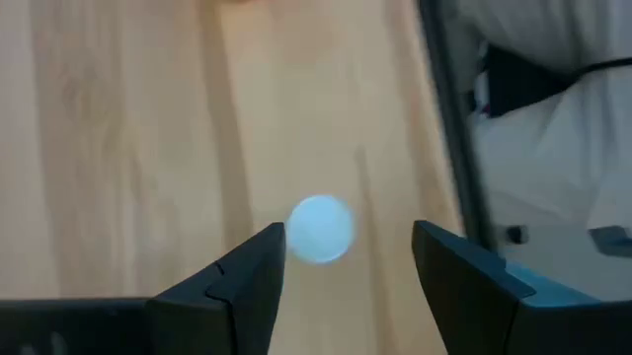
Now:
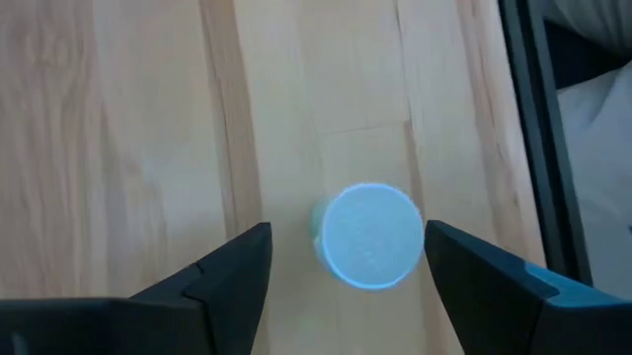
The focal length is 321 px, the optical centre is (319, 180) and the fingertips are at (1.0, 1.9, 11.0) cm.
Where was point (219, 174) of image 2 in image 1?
[218, 191]
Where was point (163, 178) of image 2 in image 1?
[175, 193]
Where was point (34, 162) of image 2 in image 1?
[81, 186]
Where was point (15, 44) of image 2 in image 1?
[68, 102]
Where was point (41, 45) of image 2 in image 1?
[87, 102]
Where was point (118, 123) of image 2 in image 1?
[142, 156]
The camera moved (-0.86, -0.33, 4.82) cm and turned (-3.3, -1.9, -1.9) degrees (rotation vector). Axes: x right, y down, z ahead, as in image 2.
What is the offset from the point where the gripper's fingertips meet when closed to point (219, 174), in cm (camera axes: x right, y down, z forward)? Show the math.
Match in image 1: (218, 191)
Lens distortion: small
With the camera's turn undone = (218, 191) rotated by (3.3, 1.9, 1.9) degrees = (230, 169)
Parallax in x = 230 - 219 = 11 px
Pixels from centre = 230 - 319 = -89 px
Depth = (focal length × move right - pixels from centre × move ahead) / parallax = (321 × (-0.86) - (-89) × 4.82) / 11 = (-276.06 - (-428.98)) / 11 = 152.92 / 11 = 13.9 cm
Right of the camera = (x - centre x) × depth / focal length = (219 - 319) × 13.9 / 321 = -4.3 cm
Down from the camera = (y - centre y) × depth / focal length = (174 - 180) × 13.9 / 321 = -0.3 cm
Offset = (right, down, depth) - fingertips = (-4.3, -0.3, 13.9) - (1.0, 1.9, 11.0) = (-5.3, -2.2, 2.9) cm
Would the fingertips close on that exact spot? no
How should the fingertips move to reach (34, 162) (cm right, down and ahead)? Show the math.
Match in image 1: (81, 186)
Lens distortion: small
With the camera's turn undone = (81, 186) rotated by (3.3, 1.9, 1.9) degrees = (97, 160)
Parallax in x = 97 - 34 = 63 px
Pixels from centre = 97 - 319 = -222 px
Depth = (focal length × move right - pixels from centre × move ahead) / parallax = (321 × (-0.86) - (-222) × 4.82) / 63 = (-276.06 - (-1070.04)) / 63 = 793.98 / 63 = 12.6 cm
Right of the camera ≈ -11.4 cm
Down from the camera ≈ -0.7 cm
Offset = (right, down, depth) - fingertips = (-11.4, -0.7, 12.6) - (1.0, 1.9, 11.0) = (-12.4, -2.6, 1.6) cm
Would the fingertips close on that exact spot? no
